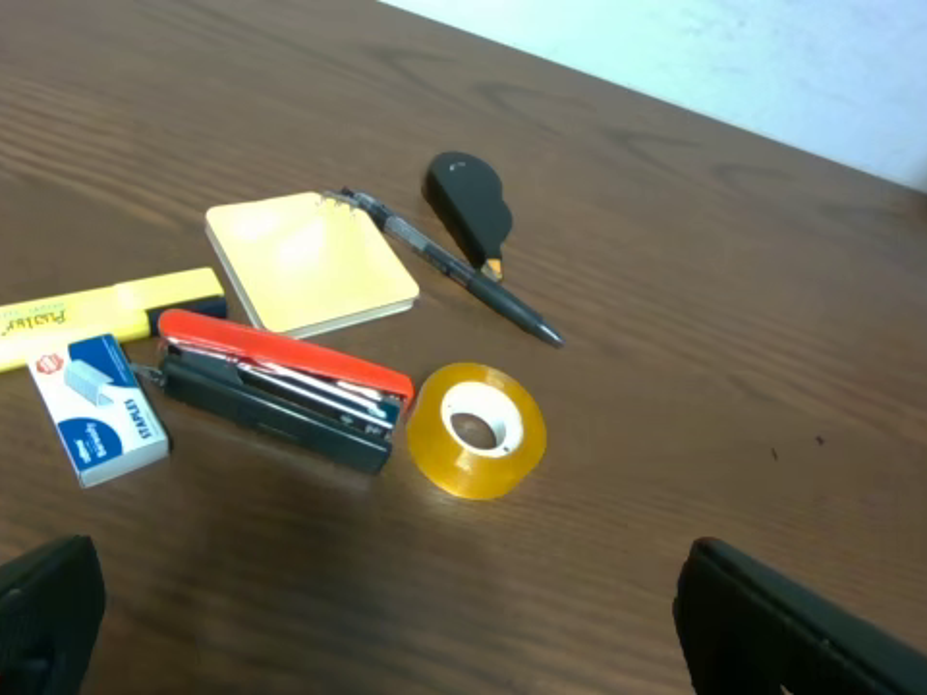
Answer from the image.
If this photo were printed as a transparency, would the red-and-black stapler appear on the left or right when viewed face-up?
Left.

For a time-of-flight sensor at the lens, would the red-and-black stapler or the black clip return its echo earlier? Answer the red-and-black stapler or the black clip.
The red-and-black stapler.

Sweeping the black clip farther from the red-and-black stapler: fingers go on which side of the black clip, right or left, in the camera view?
Left.

